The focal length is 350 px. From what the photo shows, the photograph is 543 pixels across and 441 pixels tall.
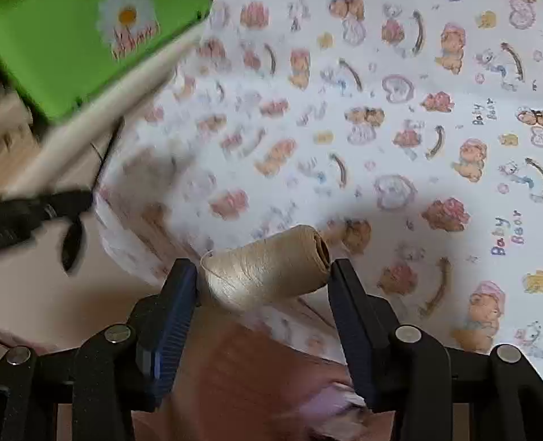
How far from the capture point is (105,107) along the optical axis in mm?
458

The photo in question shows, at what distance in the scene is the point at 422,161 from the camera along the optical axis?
25.5 cm

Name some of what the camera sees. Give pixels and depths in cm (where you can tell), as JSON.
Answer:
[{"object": "green bin", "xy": [86, 20], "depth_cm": 40.6}, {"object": "bear-print cloth", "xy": [461, 66], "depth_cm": 26.4}, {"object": "beige thread spool", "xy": [268, 268]}]

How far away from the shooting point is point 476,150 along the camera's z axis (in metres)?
0.244

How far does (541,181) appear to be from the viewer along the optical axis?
0.678 feet

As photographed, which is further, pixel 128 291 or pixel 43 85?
pixel 128 291

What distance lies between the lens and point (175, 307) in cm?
9.0

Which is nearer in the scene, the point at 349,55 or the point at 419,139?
the point at 419,139

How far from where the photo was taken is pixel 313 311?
0.226 m

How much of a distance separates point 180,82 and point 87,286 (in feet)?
1.259

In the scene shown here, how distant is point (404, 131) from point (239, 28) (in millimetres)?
206

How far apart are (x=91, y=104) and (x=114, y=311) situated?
393 mm

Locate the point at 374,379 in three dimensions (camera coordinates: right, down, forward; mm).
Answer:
(23, 36, 70)

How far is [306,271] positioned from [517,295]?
0.485ft

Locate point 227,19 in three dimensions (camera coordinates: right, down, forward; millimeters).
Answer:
(-46, -214, 329)

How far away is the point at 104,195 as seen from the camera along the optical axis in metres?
0.355

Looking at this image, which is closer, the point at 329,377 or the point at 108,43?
the point at 108,43

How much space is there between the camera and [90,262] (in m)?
0.537
